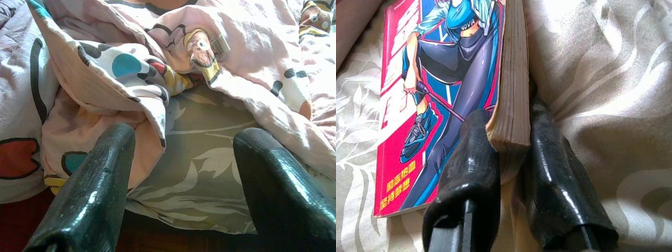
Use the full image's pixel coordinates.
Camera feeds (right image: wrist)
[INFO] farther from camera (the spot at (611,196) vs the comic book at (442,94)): the comic book at (442,94)
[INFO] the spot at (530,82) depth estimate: 4.1 inches
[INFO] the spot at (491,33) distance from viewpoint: 4.6 inches
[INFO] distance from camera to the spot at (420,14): 6.8 inches
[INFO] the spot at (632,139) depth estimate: 3.1 inches
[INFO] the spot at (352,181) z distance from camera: 6.5 inches
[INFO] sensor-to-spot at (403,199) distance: 4.9 inches
